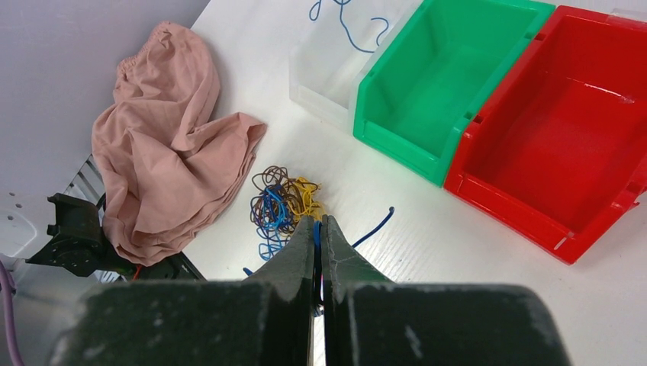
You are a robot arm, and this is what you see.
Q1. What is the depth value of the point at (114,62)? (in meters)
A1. 0.660 m.

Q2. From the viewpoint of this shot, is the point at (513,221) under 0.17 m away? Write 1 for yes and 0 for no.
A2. 0

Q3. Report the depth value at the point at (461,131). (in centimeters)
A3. 28.3 cm.

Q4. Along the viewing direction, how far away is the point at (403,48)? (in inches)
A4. 13.7 in.

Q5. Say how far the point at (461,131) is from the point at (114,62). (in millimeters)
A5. 688 mm.

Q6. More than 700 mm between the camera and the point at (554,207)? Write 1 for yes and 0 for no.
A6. 0

